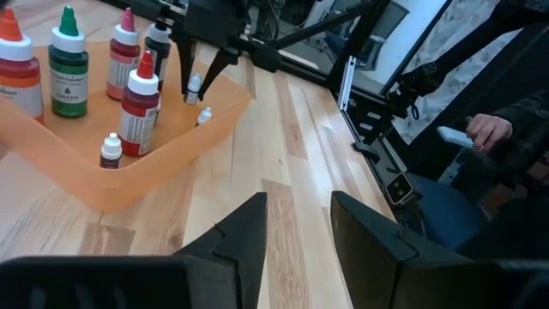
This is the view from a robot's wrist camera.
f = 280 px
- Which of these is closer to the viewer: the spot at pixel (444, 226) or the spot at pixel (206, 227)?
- the spot at pixel (206, 227)
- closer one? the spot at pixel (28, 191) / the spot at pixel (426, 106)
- the spot at pixel (28, 191)
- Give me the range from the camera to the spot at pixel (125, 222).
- approx. 26.3 centimeters
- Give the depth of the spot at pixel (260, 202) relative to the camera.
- approx. 9.5 centimeters
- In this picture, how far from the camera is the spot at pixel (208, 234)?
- approx. 7.1 centimeters
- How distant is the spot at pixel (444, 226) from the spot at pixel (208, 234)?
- approx. 126.4 centimeters
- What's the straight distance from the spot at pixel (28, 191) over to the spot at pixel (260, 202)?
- approx. 26.5 centimeters
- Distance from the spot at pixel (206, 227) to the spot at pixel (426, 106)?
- approx. 286.7 centimeters
